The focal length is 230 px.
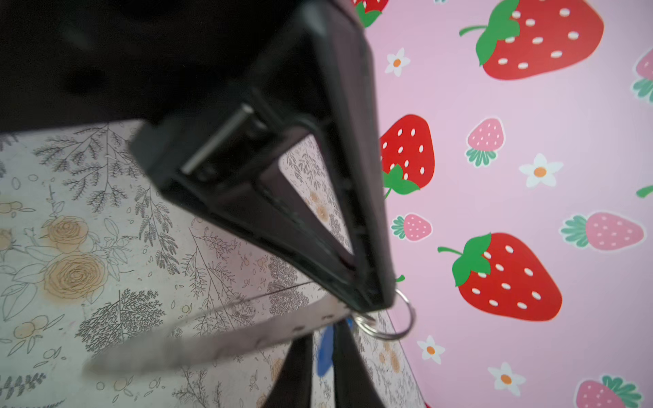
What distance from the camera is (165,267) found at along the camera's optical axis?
262 mm

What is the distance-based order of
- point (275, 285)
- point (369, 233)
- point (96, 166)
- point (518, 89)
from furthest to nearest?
1. point (518, 89)
2. point (275, 285)
3. point (96, 166)
4. point (369, 233)

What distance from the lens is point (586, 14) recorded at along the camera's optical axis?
407mm

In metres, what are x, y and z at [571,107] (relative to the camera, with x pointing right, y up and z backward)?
(0.460, 0.157, -0.422)

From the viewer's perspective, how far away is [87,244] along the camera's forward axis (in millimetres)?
221

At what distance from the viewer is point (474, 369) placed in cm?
51.8

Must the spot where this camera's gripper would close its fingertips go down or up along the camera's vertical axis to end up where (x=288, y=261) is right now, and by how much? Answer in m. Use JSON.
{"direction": "up", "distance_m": 0.030}

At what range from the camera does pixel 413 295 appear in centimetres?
58.5

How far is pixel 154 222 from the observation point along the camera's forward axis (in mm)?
273

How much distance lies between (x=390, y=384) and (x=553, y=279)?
377mm

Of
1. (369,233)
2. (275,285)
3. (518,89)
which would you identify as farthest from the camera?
(518,89)

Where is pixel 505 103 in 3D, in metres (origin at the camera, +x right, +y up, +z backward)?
(0.380, 0.185, -0.475)

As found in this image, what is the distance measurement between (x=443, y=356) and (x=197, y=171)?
69.2 centimetres

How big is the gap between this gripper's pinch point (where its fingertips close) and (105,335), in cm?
23.3

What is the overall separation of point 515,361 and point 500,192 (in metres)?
0.33

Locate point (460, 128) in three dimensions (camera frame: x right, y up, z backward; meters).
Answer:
(0.314, 0.149, -0.520)

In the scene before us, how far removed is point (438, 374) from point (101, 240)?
0.70 metres

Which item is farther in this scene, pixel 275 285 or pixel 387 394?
pixel 387 394

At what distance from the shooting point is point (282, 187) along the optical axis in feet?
0.29

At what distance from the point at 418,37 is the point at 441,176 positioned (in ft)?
1.07

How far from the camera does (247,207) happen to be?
0.250 feet

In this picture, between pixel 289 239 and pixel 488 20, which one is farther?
pixel 488 20

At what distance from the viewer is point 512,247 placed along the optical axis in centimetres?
47.6

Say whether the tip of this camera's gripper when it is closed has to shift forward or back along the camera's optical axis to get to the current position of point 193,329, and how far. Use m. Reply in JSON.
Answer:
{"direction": "forward", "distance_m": 0.163}

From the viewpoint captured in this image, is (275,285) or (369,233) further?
(275,285)

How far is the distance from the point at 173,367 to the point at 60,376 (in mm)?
81

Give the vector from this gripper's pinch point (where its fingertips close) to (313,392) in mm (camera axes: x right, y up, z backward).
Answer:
(-13, -217, -242)
